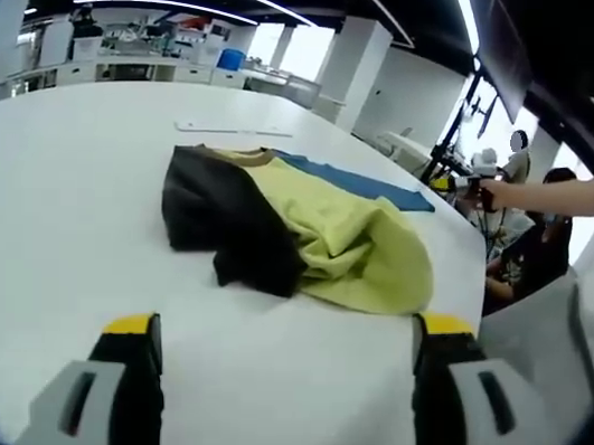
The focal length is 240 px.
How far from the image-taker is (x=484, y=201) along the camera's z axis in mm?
443

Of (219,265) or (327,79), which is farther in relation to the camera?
(327,79)

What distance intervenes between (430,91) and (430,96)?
0.442 ft

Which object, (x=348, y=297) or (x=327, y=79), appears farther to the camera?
(x=327, y=79)

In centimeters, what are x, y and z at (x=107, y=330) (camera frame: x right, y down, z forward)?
(-8.3, 4.9, 7.1)

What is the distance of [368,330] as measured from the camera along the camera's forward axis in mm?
195

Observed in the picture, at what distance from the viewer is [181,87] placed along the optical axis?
70.3cm

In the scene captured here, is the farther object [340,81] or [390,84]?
[390,84]

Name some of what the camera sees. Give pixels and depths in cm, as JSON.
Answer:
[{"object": "garment", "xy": [297, 229], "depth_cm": 19.6}]

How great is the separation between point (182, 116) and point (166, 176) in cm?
29.0

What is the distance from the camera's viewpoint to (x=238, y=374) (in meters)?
0.128

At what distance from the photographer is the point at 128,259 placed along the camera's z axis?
0.156m

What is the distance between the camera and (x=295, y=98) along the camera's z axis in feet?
8.527

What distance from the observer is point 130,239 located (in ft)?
0.562

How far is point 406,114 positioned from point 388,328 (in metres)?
5.372

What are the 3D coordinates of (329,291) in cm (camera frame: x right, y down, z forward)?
(3.1, 6.4, 21.1)

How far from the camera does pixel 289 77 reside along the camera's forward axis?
98.26 inches

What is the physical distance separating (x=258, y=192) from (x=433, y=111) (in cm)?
534.4
